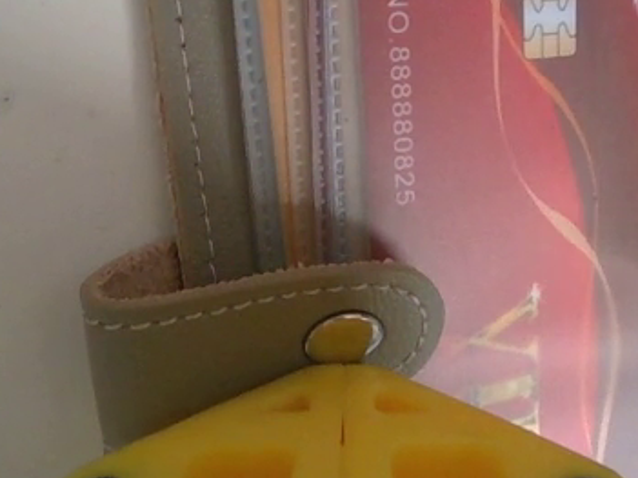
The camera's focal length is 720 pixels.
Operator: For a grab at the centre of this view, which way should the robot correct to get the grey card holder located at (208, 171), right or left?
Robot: Left
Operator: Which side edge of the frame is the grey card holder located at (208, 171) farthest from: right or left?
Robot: Right
